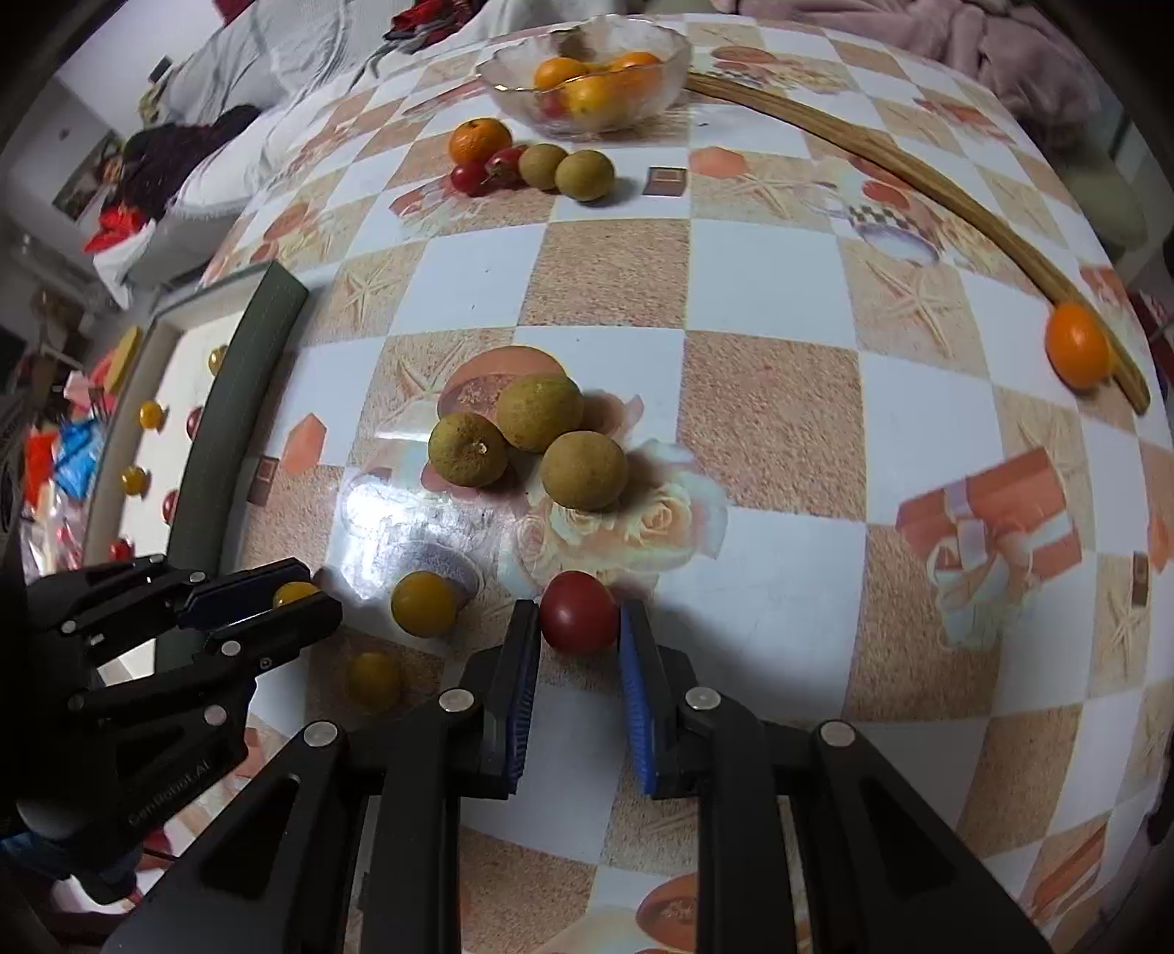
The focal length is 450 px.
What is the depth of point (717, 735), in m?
0.068
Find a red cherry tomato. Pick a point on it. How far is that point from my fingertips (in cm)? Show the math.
Where the fingertips would meet: pixel (579, 625), depth ≈ 12.9 cm
Red cherry tomato: pixel (578, 613), depth ≈ 11.4 cm
Forward = object depth − fingertip depth = 11.4 − 12.9 = -1.5 cm
Right of the fingertips ≈ 0.0 cm
Down from the fingertips ≈ -0.7 cm
Straight-line distance = √(forward² + right² + down²) = √((-1.5)² + 0.0² + (-0.7)²) = 1.7 cm
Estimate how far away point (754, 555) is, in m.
0.130
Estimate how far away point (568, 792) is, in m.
0.124
